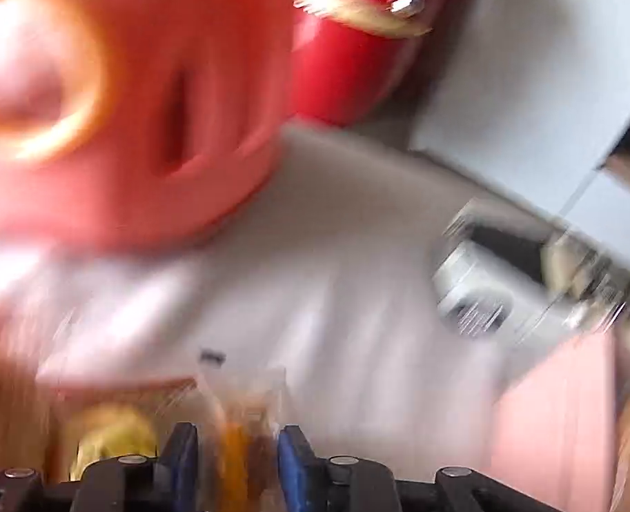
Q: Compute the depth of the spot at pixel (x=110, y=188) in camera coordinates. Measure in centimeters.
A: 15 centimeters
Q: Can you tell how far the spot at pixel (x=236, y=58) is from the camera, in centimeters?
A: 15 centimeters
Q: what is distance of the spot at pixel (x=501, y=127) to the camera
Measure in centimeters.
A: 120 centimeters
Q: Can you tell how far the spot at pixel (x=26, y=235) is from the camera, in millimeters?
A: 179 millimeters
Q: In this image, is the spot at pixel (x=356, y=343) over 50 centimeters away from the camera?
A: No
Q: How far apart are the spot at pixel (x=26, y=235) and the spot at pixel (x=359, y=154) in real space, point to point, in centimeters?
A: 18 centimeters
